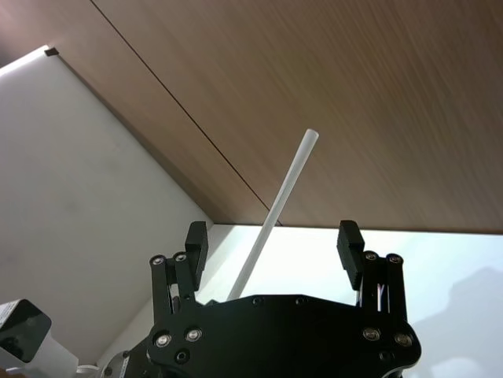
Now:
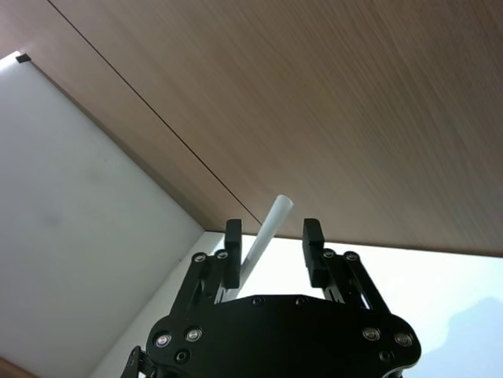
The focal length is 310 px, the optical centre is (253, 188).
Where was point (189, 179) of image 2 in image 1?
[204, 169]
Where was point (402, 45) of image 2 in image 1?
[416, 39]
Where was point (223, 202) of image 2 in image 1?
[237, 192]
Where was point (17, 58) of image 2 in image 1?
[46, 52]
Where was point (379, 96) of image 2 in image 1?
[394, 85]
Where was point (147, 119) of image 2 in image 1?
[170, 110]
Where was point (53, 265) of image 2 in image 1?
[69, 250]
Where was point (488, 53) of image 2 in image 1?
[489, 46]
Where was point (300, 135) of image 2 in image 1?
[319, 122]
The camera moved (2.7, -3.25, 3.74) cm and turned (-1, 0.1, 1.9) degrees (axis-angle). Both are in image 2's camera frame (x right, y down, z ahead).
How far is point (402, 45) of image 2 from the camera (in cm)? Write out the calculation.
In image 1: (416, 39)
Lens distortion: small
Without the rotation = (416, 39) rotated by (1, -0.1, -1.9) degrees = (412, 27)
Parallax in y = 27 − 45 = -18 px
Pixels from centre = 27 − 188 = -161 px
Depth = (focal length × move down − pixels from centre × move ahead) ÷ parallax = (310 × (-3.25) − (-161) × 3.74) ÷ (-18) = (-1007.5 − (-602.14)) ÷ (-18) = -405.36 ÷ (-18) = 22.5 cm
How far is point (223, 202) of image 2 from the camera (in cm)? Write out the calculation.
In image 1: (237, 192)
Lens distortion: small
Without the rotation = (237, 192) rotated by (1, -0.1, -1.9) degrees = (237, 187)
Parallax in y = 187 − 202 = -15 px
Pixels from centre = 187 − 188 = -1 px
Depth = (focal length × move down − pixels from centre × move ahead) ÷ parallax = (310 × (-3.25) − (-1) × 3.74) ÷ (-15) = (-1007.5 − (-3.74)) ÷ (-15) = -1003.76 ÷ (-15) = 66.9 cm
